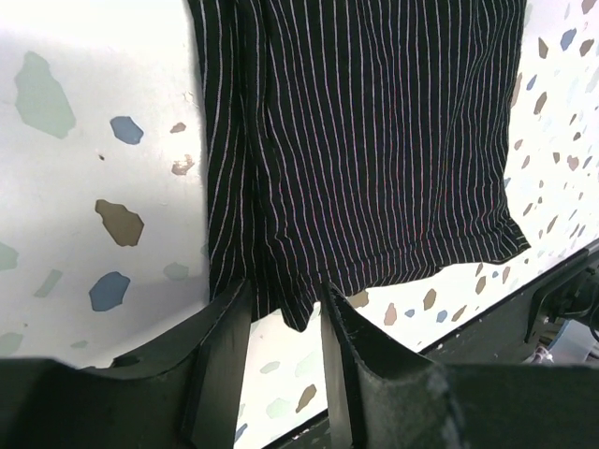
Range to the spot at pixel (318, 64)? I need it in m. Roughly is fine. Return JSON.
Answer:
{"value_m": 0.13}
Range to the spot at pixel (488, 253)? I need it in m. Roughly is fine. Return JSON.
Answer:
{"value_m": 0.23}
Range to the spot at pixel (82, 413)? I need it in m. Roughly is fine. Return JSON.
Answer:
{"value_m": 0.04}
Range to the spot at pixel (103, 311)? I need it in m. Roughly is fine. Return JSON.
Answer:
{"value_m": 0.13}
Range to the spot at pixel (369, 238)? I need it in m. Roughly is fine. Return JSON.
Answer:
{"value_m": 0.18}
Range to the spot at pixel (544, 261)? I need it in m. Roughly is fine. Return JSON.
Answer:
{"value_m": 0.37}
